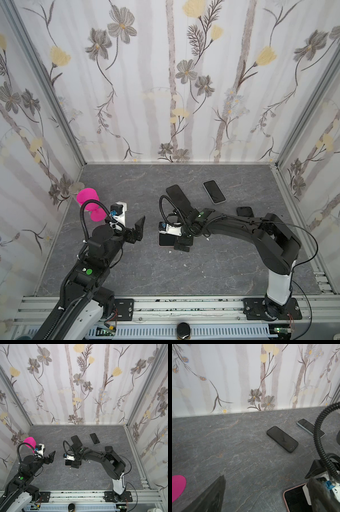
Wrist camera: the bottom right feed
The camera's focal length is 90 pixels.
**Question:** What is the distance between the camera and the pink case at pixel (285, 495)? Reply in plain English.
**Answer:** The distance from the camera to the pink case at pixel (285, 495) is 26.8 centimeters.

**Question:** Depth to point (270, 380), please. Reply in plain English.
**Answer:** From the viewpoint of this photo, point (270, 380) is 56.2 centimeters away.

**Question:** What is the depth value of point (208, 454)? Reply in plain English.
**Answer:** Relative to the camera, point (208, 454) sits at a depth of 37.6 centimeters.

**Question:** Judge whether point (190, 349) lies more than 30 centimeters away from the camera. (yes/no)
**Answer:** Yes.

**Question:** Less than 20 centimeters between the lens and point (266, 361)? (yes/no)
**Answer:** No.

